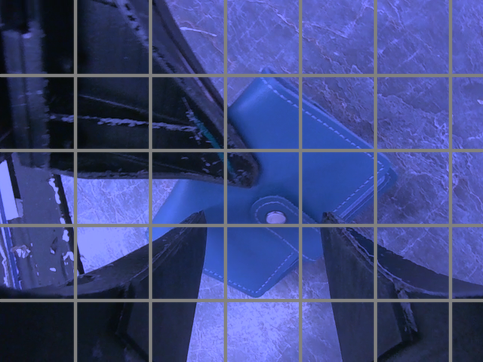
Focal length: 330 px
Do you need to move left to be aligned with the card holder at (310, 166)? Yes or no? No
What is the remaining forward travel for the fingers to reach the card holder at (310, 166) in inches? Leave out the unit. 0.5
